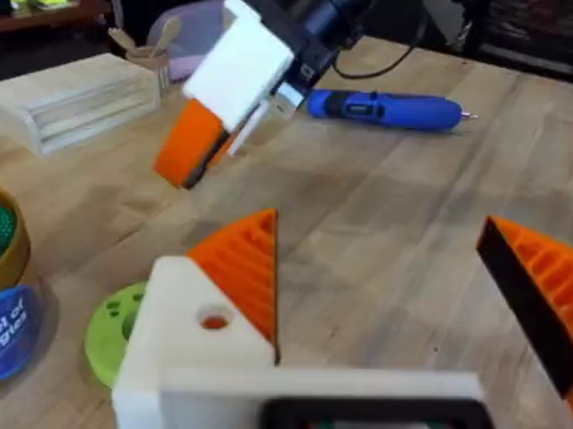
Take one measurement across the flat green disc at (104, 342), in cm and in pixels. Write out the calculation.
Actual size ≈ 6.7 cm
Endpoints: (94, 375), (122, 289)
Apparent size = √((122 − 94)² + (375 − 289)²) = 90 px
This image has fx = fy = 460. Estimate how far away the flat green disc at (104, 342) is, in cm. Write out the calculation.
Depth = focal length × actual size / apparent size = 460 × 6.7 / 90 = 34.2 cm
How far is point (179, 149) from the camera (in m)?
0.273
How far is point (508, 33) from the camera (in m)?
1.549
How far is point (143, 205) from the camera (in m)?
0.472
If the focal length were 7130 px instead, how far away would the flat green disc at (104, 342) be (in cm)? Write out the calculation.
Depth = focal length × actual size / apparent size = 7130 × 6.7 / 90 = 530.8 cm
